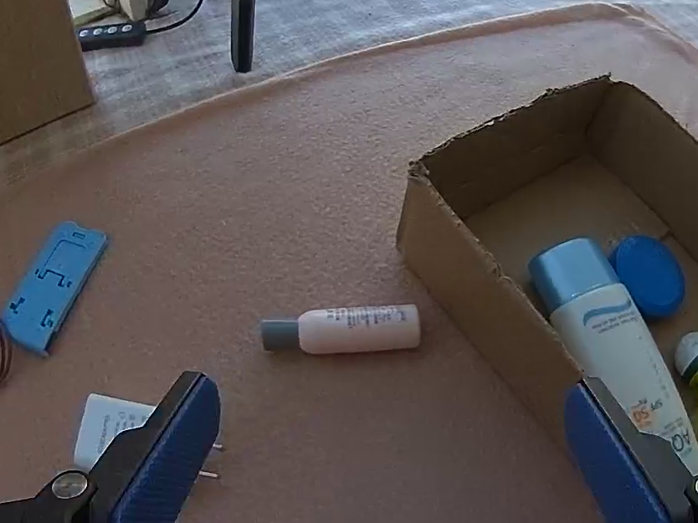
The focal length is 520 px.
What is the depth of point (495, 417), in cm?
22.5
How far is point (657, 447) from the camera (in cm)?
7.9
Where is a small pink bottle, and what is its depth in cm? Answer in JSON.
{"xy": [369, 329], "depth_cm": 22.7}
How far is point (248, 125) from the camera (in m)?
0.317
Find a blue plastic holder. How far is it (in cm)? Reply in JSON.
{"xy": [38, 306], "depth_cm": 22.0}
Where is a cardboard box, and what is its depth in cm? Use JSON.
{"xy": [592, 159], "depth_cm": 32.5}
